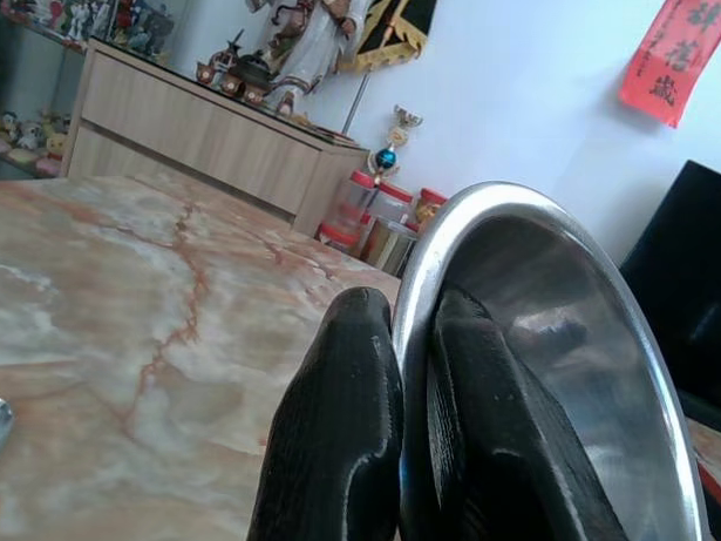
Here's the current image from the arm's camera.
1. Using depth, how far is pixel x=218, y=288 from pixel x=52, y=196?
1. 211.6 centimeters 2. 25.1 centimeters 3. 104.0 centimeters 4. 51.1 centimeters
2
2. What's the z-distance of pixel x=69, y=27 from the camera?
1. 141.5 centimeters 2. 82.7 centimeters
1
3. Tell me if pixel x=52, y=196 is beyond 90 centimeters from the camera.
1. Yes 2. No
2
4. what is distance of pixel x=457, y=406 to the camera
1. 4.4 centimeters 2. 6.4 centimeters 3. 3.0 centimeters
2
